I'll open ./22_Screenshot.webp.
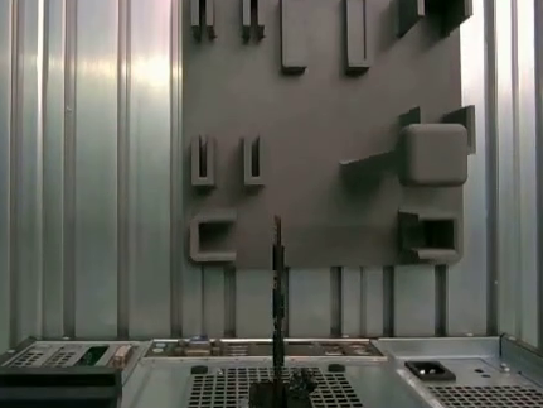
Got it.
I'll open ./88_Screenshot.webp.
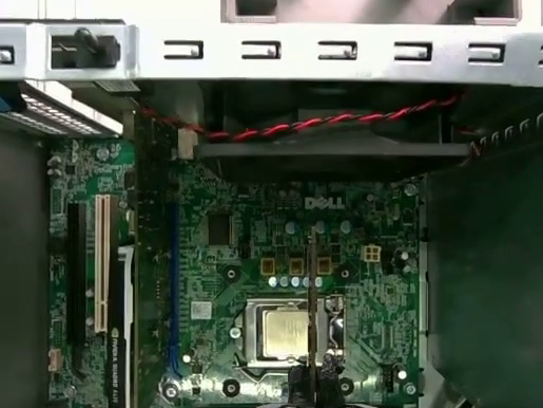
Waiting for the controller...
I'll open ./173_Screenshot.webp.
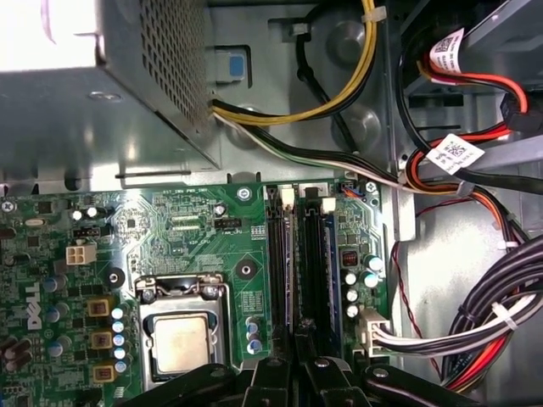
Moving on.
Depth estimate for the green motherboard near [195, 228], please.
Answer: The green motherboard near [195, 228] sits 19.1 cm from the camera.
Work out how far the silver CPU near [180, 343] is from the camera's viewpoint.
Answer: In this image, the depth of the silver CPU near [180, 343] is roughly 18.5 cm.
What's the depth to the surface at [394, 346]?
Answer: The surface at [394, 346] lies at roughly 16.1 cm from the camera.
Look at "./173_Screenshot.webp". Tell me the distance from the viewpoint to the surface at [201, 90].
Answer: The z-distance from the camera to the surface at [201, 90] is 14.3 cm.
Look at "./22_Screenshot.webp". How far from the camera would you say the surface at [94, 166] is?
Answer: In camera coordinates, the surface at [94, 166] has a depth of 36.1 cm.
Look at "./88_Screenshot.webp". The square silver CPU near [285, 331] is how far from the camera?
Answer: The depth at the square silver CPU near [285, 331] is 26.7 cm.
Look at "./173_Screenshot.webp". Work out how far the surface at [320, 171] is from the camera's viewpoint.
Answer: The surface at [320, 171] is at a depth of 19.9 cm.
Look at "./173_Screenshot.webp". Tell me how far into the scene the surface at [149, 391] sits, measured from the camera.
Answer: The depth at the surface at [149, 391] is 8.6 cm.
